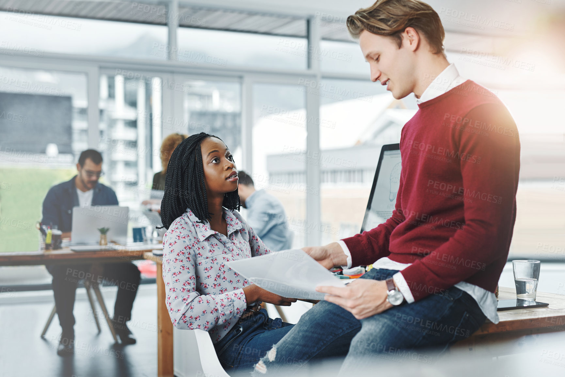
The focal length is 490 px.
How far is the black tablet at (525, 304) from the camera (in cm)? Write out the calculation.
Edges: (497, 307), (548, 303)
Physical size ≈ 14.9 cm
Size in the image = √((548 − 497)² + (307 − 303)²) = 51 px
Depth = focal length × physical size / size in the image = 490 × 14.9 / 51 = 143.2 cm
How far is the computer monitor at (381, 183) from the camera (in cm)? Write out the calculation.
Edges: (395, 143), (373, 228)
Physical size ≈ 36.5 cm
Size in the image = √((395 − 373)² + (228 − 143)²) = 88 px
Depth = focal length × physical size / size in the image = 490 × 36.5 / 88 = 203.2 cm
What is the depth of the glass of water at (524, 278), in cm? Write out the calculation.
Edges: (526, 260), (526, 299)
Physical size ≈ 13.0 cm
Size in the image = 299 − 260 = 39 px
Depth = focal length × physical size / size in the image = 490 × 13.0 / 39 = 163.3 cm
